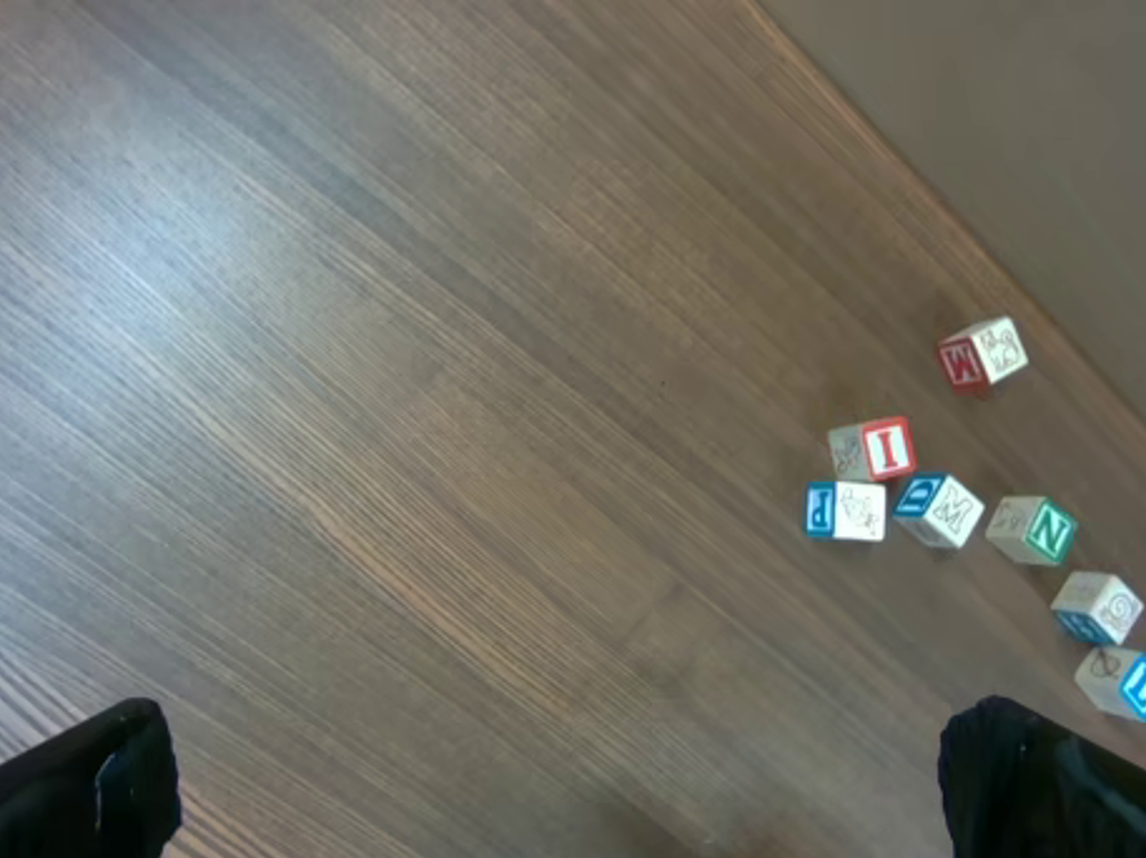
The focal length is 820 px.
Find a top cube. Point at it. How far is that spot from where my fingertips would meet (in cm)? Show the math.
Where the fingertips would meet: pixel (567, 742), depth ≈ 9.5 cm
Top cube: pixel (981, 352), depth ≈ 45.9 cm
Forward = object depth - fingertip depth = 45.9 - 9.5 = 36.4 cm
Right of the fingertips ≈ 23.1 cm
Down from the fingertips ≈ -9.1 cm
Straight-line distance = sqrt(forward^2 + right^2 + down^2) = sqrt(36.4^2 + 23.1^2 + (-9.1)^2) = 44.1 cm
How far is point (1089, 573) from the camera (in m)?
0.484
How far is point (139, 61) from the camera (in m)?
0.382
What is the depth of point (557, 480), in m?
0.419
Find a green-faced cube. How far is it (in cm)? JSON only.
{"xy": [1031, 530], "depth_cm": 46.1}
